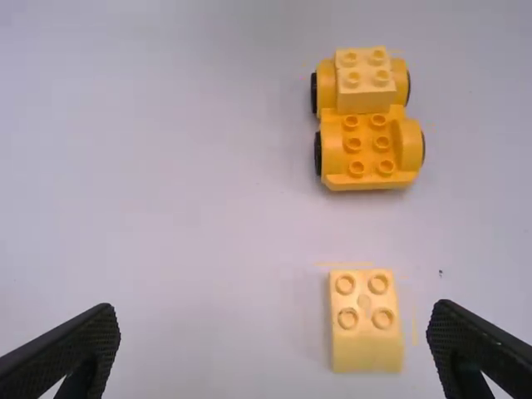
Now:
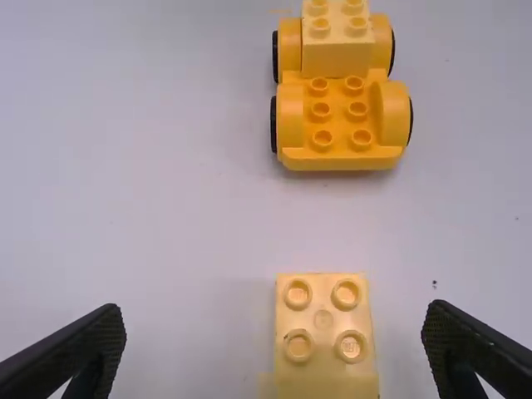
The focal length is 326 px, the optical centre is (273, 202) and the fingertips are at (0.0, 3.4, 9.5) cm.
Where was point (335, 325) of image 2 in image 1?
[372, 304]
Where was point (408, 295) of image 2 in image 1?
[422, 282]
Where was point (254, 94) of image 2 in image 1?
[293, 123]
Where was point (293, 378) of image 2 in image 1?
[345, 339]
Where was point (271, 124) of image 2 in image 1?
[315, 153]
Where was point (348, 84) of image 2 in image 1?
[374, 121]
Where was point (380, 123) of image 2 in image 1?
[400, 154]
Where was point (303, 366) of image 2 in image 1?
[352, 331]
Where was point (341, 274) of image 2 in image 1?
[374, 270]
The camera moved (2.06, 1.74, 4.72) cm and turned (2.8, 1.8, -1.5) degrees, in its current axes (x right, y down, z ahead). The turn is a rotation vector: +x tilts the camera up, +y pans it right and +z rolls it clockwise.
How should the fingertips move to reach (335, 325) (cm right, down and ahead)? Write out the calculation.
Match in image 1: (372, 304)
Lens distortion: small
With the camera's turn undone = (372, 304) rotated by (-2.8, -1.8, 1.5) degrees = (360, 323)
Parallax in x = 360 - 335 = 25 px
Pixels from centre = 360 - 273 = 87 px
Depth = (focal length * move right - pixels from centre * move ahead) / parallax = (326 * 2.06 - 87 * 4.72) / 25 = (671.56 - 410.64) / 25 = 260.92 / 25 = 10.4 cm
Right of the camera = (x - centre x) * depth / focal length = (335 - 273) * 10.4 / 326 = 2.0 cm
Down from the camera = (y - centre y) * depth / focal length = (325 - 202) * 10.4 / 326 = 3.9 cm
Offset = (right, down, depth) - fingertips = (2.0, 3.9, 10.4) - (0.0, 3.4, 9.5) = (2.0, 0.5, 0.9) cm
Between the fingers? maybe
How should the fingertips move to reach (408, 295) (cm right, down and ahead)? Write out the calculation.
Match in image 1: (422, 282)
Lens distortion: small
With the camera's turn undone = (422, 282) rotated by (-2.8, -1.8, 1.5) degrees = (409, 302)
Parallax in y = 302 - 295 = 7 px, too small to triangulate
Depth: about 12.7 cm
Right of the camera = (x - centre x) * depth / focal length = (408 - 273) * 12.7 / 326 = 5.3 cm
Down from the camera = (y - centre y) * depth / focal length = (295 - 202) * 12.7 / 326 = 3.6 cm
Offset = (right, down, depth) - fingertips = (5.3, 3.6, 12.7) - (0.0, 3.4, 9.5) = (5.3, 0.2, 3.2) cm
Between the fingers? no
